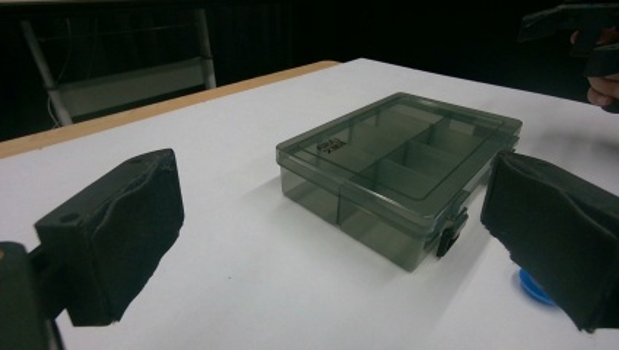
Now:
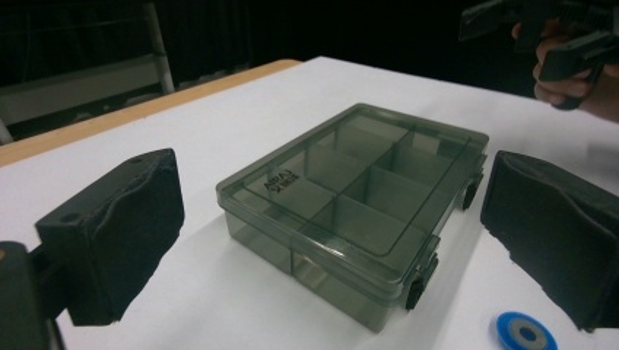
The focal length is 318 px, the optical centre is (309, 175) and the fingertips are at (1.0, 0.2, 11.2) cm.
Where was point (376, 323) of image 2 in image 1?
[410, 263]
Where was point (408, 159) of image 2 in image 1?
[444, 137]
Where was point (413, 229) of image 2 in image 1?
[446, 184]
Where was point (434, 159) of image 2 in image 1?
[467, 138]
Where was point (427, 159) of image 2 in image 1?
[461, 138]
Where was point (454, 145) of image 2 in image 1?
[486, 129]
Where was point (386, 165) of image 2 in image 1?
[423, 140]
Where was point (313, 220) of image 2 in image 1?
[360, 173]
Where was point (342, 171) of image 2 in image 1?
[384, 142]
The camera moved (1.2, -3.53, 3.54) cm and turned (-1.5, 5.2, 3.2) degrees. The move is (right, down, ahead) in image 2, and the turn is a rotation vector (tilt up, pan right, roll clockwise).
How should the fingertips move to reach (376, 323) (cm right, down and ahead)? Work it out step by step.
In image 1: (410, 263)
Lens distortion: small
Corrected for the turn = (410, 263) rotated by (1.5, -5.2, -3.2) degrees = (383, 247)
Shift in y = 247 - 323 = -76 px
Pixels from centre = 247 - 175 = 72 px
Depth = (focal length · move down - pixels from centre · move ahead) / shift = (318 · (-3.53) - 72 · 3.54) / (-76) = (-1122.54 - 254.88) / (-76) = -1377.42 / (-76) = 18.1 cm
Right of the camera = (x - centre x) · depth / focal length = (376 - 309) · 18.1 / 318 = 3.8 cm
Down from the camera = (y - centre y) · depth / focal length = (323 - 175) · 18.1 / 318 = 8.4 cm
From the fingertips = (right, down, depth) - fingertips = (3.8, 8.4, 18.1) - (1.0, 0.2, 11.2) = (2.8, 8.2, 6.9) cm
Is that point where the fingertips would close? no
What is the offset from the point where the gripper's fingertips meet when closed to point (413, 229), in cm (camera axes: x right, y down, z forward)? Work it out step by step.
In image 1: (446, 184)
Lens distortion: small
Corrected for the turn = (446, 184) rotated by (1.5, -5.2, -3.2) degrees = (413, 169)
Shift in y = 169 - 229 = -60 px
Pixels from centre = 169 - 175 = -6 px
Depth = (focal length · move down - pixels from centre · move ahead) / shift = (318 · (-3.53) - (-6) · 3.54) / (-60) = (-1122.54 - (-21.24)) / (-60) = -1101.3 / (-60) = 18.4 cm
Right of the camera = (x - centre x) · depth / focal length = (413 - 309) · 18.4 / 318 = 6.0 cm
Down from the camera = (y - centre y) · depth / focal length = (229 - 175) · 18.4 / 318 = 3.1 cm
From the fingertips = (right, down, depth) - fingertips = (6.0, 3.1, 18.4) - (1.0, 0.2, 11.2) = (5.0, 2.9, 7.2) cm
Is that point where the fingertips would close? no
